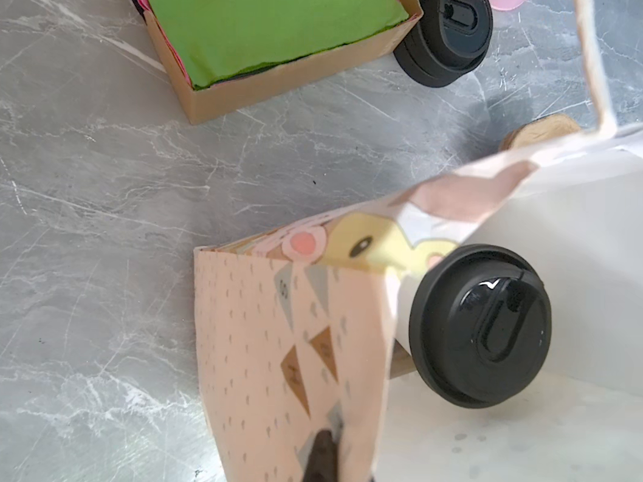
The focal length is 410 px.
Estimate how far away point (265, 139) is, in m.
0.345
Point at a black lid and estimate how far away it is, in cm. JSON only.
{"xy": [439, 52], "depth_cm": 37.1}
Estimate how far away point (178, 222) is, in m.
0.313
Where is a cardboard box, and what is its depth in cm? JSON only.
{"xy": [237, 93], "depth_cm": 30.8}
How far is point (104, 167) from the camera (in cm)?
30.1
